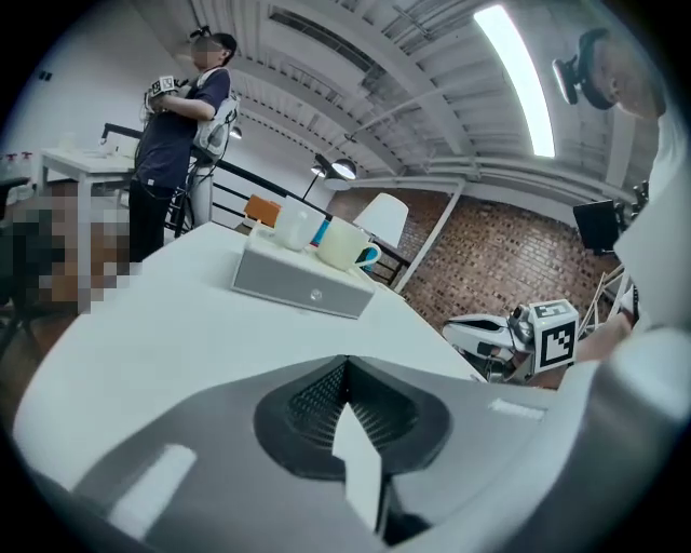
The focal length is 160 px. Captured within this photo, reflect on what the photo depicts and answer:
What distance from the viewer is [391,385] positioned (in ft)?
0.216

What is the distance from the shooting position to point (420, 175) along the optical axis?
294.2cm

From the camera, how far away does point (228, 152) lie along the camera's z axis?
3414mm

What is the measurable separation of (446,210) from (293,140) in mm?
4827

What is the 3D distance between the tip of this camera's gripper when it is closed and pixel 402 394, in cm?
5.5

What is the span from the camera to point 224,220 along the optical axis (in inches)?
129.60

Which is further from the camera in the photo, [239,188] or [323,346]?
[239,188]

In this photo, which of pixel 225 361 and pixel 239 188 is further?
pixel 239 188

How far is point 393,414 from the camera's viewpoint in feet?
0.197

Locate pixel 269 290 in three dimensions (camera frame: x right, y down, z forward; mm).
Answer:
(-112, 21, 228)

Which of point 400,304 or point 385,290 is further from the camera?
point 385,290

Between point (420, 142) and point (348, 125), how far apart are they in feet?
4.742

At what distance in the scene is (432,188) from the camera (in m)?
2.572

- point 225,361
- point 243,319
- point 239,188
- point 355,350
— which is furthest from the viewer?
point 239,188

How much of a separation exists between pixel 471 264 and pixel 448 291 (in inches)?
18.17

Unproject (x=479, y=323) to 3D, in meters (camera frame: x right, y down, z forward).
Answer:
(0.223, 0.079, 0.219)

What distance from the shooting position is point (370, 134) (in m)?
2.742

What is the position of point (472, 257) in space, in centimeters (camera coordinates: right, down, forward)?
(165.4, -24.1, 179.8)

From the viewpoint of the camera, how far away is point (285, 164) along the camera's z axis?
427.9cm

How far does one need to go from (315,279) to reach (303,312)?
6.0cm

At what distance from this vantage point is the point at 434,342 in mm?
446

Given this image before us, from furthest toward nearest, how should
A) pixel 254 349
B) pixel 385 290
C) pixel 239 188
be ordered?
pixel 239 188, pixel 385 290, pixel 254 349

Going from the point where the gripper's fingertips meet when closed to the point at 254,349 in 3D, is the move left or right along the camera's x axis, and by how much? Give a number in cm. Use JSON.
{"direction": "left", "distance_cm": 10.4}

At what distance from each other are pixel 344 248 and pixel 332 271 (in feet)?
0.173

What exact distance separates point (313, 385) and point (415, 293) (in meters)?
2.508

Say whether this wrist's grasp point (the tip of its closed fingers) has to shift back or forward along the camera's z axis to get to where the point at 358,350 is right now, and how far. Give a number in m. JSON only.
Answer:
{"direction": "forward", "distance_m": 0.135}

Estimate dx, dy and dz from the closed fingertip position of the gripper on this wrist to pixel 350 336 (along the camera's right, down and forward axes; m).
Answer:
(0.001, 0.050, 0.159)
